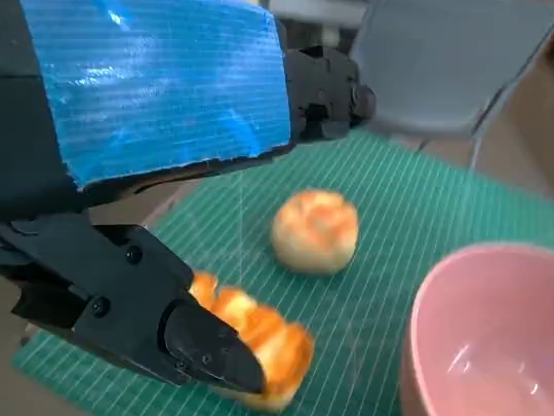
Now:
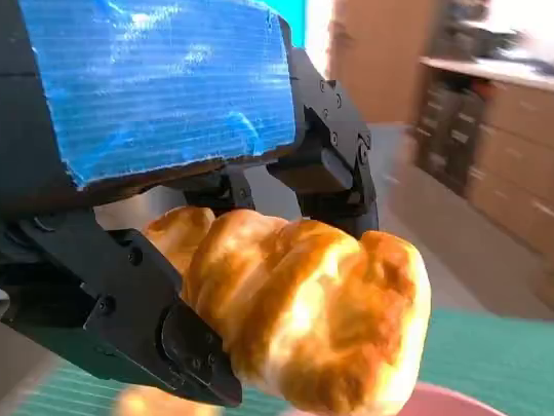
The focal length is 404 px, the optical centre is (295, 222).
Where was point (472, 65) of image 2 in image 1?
out of view
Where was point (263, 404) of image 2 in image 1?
[388, 246]
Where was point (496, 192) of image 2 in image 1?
out of view
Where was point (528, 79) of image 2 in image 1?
out of view
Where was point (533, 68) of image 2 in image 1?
out of view
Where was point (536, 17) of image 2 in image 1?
out of view
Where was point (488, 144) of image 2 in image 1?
out of view
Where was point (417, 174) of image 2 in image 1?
[544, 69]
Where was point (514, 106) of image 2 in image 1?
out of view
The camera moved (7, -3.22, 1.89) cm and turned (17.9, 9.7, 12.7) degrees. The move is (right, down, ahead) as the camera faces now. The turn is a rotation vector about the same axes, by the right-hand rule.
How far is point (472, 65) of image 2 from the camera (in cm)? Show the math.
In image 1: out of view, so can't triangulate
Estimated depth: about 266.9 cm
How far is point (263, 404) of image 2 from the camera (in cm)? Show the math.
In image 1: (388, 246)
Lens distortion: small
Without the rotation = (388, 246) rotated by (-17.9, -9.7, -12.7) degrees = (339, 361)
Disparity in x = 339 - 263 = 76 px
Pixels from centre = 339 - 295 = 44 px
Depth = (focal length * move right - pixels from centre * move ahead) / disparity = (404 * 7 - 44 * 1.89) / 76 = (2828 - 83.16) / 76 = 2744.84 / 76 = 36.1 cm
